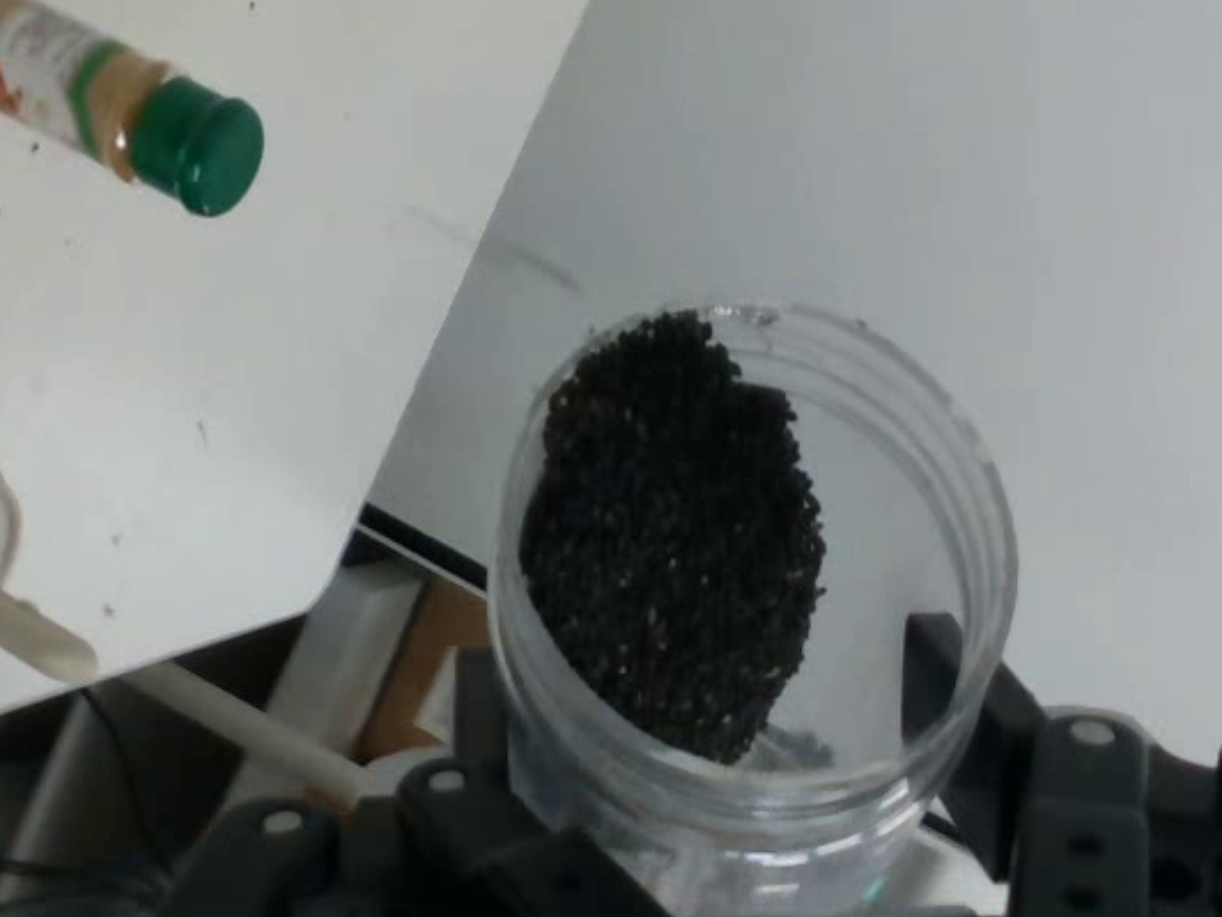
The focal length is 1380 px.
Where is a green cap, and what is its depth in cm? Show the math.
Location: (198, 139)
Endpoints: (137, 124), (256, 172)
Apparent span = √((256 − 137)² + (172 − 124)²) = 128 px
Physical span ≈ 3.8 cm
Depth = focal length × physical span ÷ apparent span = 1380 × 3.8 ÷ 128 = 41.0 cm
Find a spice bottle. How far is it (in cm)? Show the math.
Location: (60, 76)
Endpoints: (68, 143), (118, 45)
Apparent span = √((118 − 68)² + (143 − 45)²) = 110 px
Physical span ≈ 3.2 cm
Depth = focal length × physical span ÷ apparent span = 1380 × 3.2 ÷ 110 = 40.1 cm
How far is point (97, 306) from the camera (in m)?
0.57
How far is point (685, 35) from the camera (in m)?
1.07
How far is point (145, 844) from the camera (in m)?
1.58
